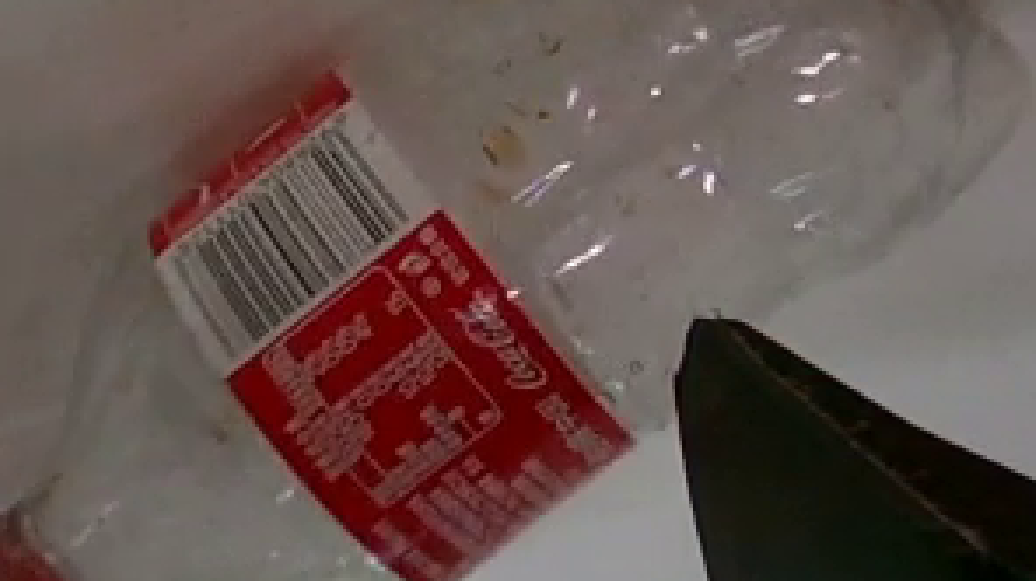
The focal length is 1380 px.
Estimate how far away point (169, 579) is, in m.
0.17
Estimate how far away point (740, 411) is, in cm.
12.8
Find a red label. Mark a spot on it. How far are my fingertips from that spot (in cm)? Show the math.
Where the fingertips would meet: pixel (294, 346), depth: about 14.9 cm
Red label: pixel (376, 344), depth: about 14.7 cm
Forward = object depth - fingertip depth = 14.7 - 14.9 = -0.2 cm
Right of the fingertips: about 0.9 cm
Down from the fingertips: about 0.0 cm
Total distance = sqrt(forward^2 + right^2 + down^2) = sqrt((-0.2)^2 + 0.9^2 + 0.0^2) = 0.9 cm
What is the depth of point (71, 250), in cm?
19.4
